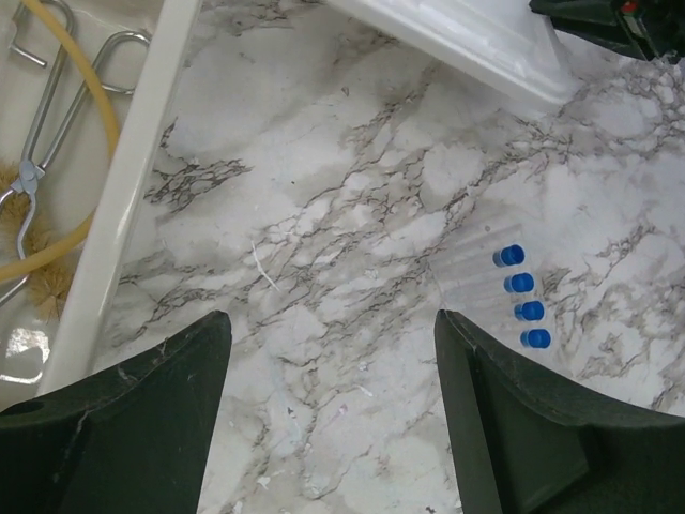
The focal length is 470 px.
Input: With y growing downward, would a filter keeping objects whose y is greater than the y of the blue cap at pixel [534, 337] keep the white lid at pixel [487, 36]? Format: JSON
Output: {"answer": "no"}
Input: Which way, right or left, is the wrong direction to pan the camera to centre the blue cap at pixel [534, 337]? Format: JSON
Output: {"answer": "left"}
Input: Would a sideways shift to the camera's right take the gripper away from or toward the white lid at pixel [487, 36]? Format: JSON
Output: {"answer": "toward"}
